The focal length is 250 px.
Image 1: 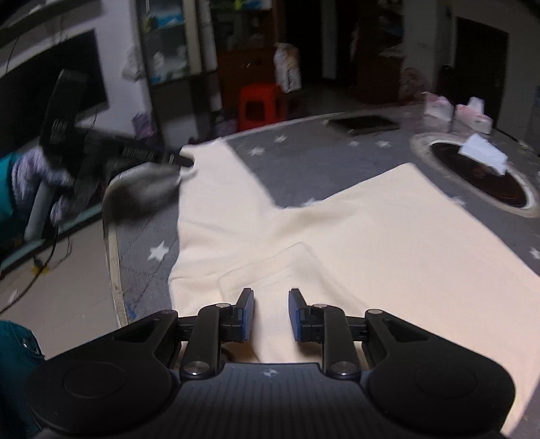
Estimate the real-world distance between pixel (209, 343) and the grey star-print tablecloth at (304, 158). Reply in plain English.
distance from pixel (209, 343) to the grey star-print tablecloth at (304, 158) is roughly 320 mm
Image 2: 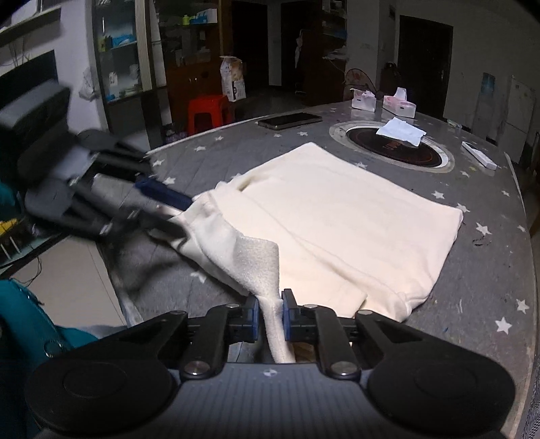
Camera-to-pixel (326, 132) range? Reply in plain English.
The estimated depth of pixel (326, 132) from the camera is 537 mm.
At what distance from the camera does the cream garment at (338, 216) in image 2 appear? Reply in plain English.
The cream garment at (338, 216) in image 2 is at a depth of 279 mm.
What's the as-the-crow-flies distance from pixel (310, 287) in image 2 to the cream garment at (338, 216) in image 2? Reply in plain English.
The distance from pixel (310, 287) in image 2 to the cream garment at (338, 216) in image 2 is 117 mm.
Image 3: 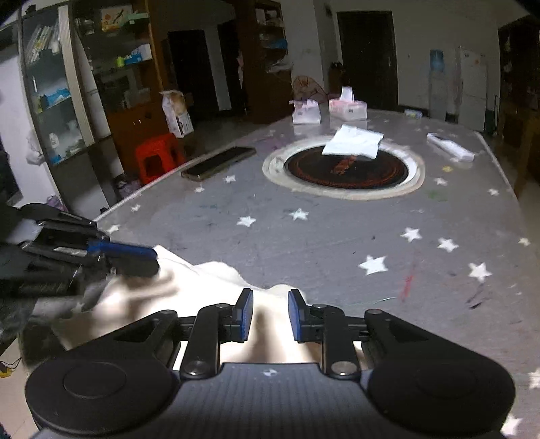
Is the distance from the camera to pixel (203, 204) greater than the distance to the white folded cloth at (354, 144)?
no
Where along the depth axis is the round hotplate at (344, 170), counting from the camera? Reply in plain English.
From where the picture was taken, the round hotplate at (344, 170) is about 425 mm away.
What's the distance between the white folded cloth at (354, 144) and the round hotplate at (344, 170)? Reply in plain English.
The distance of the white folded cloth at (354, 144) from the round hotplate at (344, 170) is about 137 mm.
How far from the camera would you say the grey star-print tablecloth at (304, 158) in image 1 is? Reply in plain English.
The grey star-print tablecloth at (304, 158) in image 1 lies at roughly 348 mm from the camera.
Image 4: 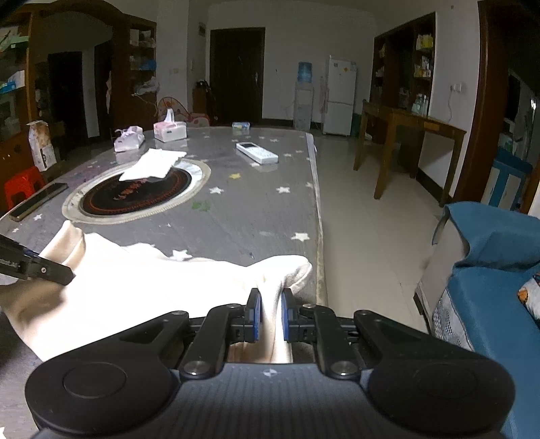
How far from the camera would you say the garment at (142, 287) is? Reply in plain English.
The estimated depth of the garment at (142, 287) from the camera is 183 mm.
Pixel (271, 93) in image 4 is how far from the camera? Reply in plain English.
Pixel (271, 93) in image 4 is at a depth of 4220 mm.
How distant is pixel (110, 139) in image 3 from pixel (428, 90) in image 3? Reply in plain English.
Measured in 3D, the distance from pixel (428, 90) in image 3 to pixel (110, 139) in image 3 is 4791 mm.
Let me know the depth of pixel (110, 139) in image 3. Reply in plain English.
Relative to the camera, pixel (110, 139) in image 3 sits at a depth of 1607 mm.
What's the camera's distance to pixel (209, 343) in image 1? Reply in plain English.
The camera is separated from pixel (209, 343) in image 1 by 68 mm.
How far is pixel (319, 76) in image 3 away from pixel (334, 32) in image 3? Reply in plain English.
distance from pixel (319, 76) in image 3 to pixel (334, 32) in image 3 is roughly 1224 mm
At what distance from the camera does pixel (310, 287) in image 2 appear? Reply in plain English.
The distance between the lens and pixel (310, 287) in image 2 is 191 mm.
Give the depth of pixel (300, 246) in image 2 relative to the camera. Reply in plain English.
The z-distance from the camera to pixel (300, 246) in image 2 is 224 mm.
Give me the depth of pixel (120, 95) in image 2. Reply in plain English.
From where the picture was taken, pixel (120, 95) in image 2 is about 1331 mm away.
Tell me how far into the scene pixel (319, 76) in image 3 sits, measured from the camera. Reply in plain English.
The camera depth at pixel (319, 76) in image 3 is 3508 mm.
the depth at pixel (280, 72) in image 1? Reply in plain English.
The picture puts pixel (280, 72) in image 1 at a depth of 1892 mm.
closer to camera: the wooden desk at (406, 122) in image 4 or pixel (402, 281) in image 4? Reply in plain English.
From the camera's viewpoint, the closer of the wooden desk at (406, 122) in image 4 and pixel (402, 281) in image 4 is pixel (402, 281) in image 4.
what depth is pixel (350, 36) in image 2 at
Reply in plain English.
By my estimate, pixel (350, 36) in image 2 is 3112 mm from the camera.
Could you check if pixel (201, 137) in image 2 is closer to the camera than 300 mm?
no
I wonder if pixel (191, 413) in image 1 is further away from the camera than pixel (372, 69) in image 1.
no
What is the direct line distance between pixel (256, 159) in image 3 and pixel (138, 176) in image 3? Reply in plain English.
As the crow flies, pixel (256, 159) in image 3 to pixel (138, 176) in image 3 is 1724 mm.
